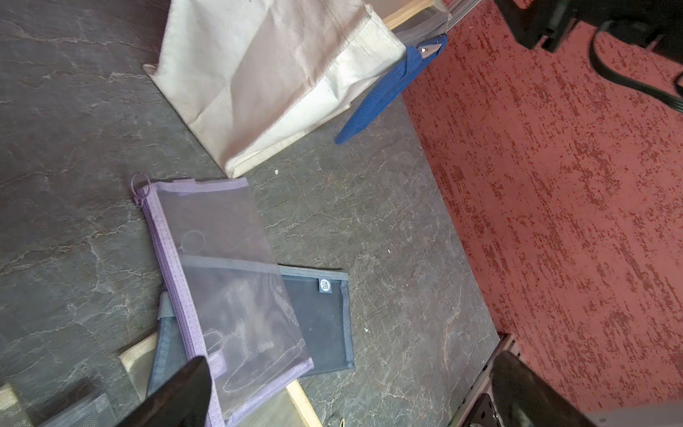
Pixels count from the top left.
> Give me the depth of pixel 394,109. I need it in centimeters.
69.1
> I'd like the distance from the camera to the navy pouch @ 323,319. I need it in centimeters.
37.4
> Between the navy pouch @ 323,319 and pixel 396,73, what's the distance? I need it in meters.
0.285
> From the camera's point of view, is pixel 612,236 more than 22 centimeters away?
yes
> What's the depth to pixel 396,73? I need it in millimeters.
268
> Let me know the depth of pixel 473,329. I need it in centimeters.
59.4
